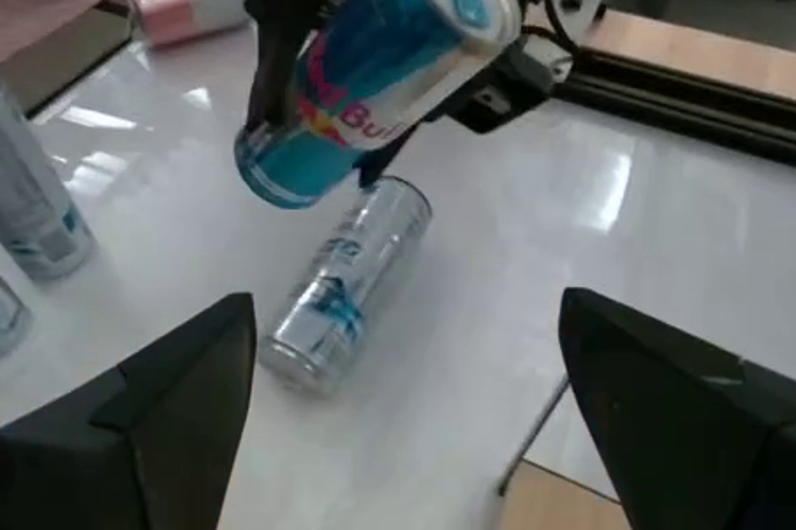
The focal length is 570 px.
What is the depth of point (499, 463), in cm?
34.6
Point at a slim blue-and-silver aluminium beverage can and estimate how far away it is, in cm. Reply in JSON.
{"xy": [425, 25], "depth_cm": 17.8}
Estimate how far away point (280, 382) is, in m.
0.382
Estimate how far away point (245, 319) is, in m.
0.097
